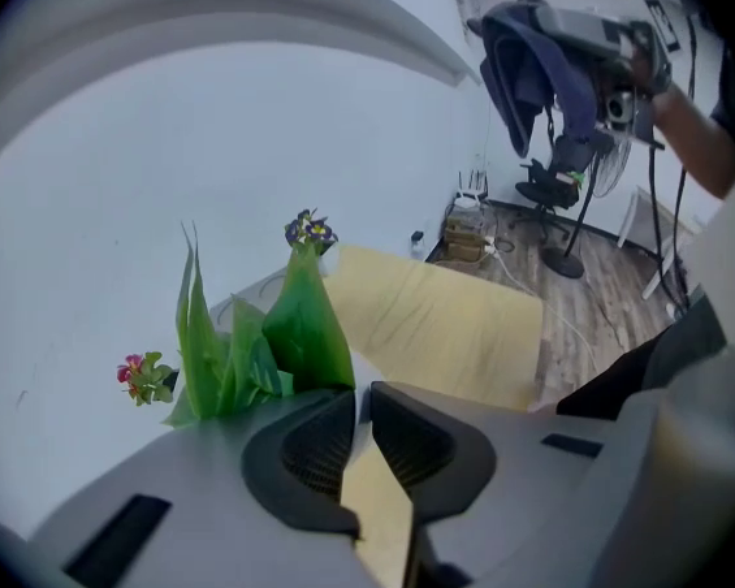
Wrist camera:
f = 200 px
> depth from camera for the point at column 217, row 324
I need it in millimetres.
349 millimetres.
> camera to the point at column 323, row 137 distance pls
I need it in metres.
0.464 metres.
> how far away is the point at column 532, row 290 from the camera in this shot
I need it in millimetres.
1216 millimetres.
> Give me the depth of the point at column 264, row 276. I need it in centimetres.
47.6 centimetres.
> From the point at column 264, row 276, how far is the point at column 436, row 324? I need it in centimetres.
42.9 centimetres.
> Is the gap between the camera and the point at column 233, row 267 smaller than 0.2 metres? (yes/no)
No.
